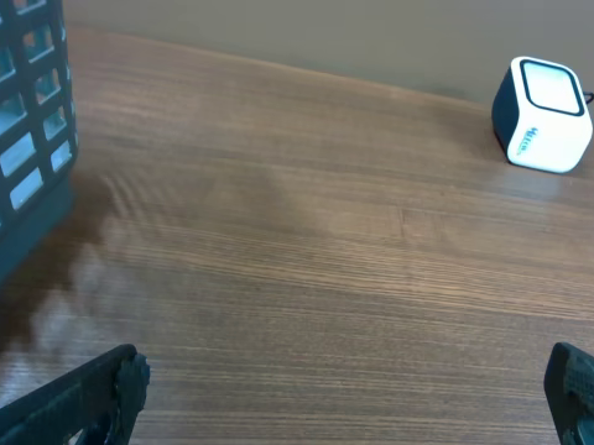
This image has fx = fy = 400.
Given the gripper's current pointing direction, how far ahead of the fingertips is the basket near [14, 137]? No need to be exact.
I'd say 125 millimeters.
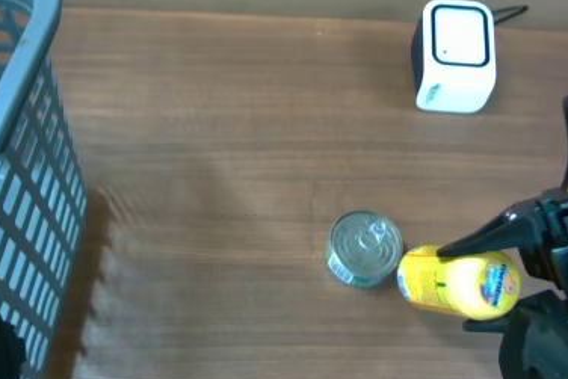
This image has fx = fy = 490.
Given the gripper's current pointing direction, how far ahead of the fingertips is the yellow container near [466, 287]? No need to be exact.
I'd say 221 millimeters.
